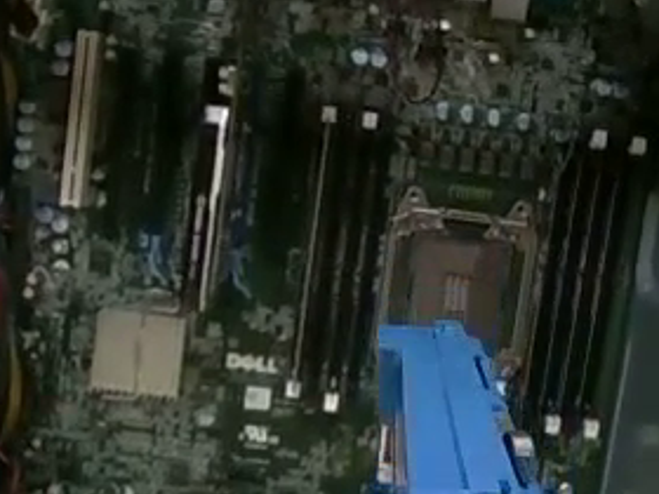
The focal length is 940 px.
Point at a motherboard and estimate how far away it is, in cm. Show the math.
Position in the image: (262, 170)
Opposite edges: (26, 249), (626, 263)
Span in pixels = sqrt((626 - 26)^2 + (263 - 249)^2) = 600 px
Physical span: about 31.3 cm
Distance from the camera = focal length * physical span / span in pixels = 940 * 31.3 / 600 = 49.0 cm
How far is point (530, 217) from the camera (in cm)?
49.0
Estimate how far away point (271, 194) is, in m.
0.479
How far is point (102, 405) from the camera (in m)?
0.490
